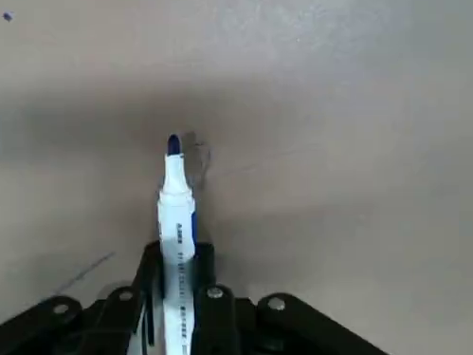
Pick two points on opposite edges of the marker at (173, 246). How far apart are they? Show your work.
Physical size ≈ 1.3 cm
Edges: (162, 247), (195, 245)
Apparent size = √((195 - 162)² + (247 - 245)²) = 33 px
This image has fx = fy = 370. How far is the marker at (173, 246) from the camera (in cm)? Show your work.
Distance = focal length × physical size / apparent size = 370 × 1.3 / 33 = 14.6 cm
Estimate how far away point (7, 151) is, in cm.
15.2
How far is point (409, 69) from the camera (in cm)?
14.3
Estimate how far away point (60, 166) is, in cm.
15.2
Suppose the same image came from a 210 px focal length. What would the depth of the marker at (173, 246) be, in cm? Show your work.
Distance = focal length × physical size / apparent size = 210 × 1.3 / 33 = 8.3 cm
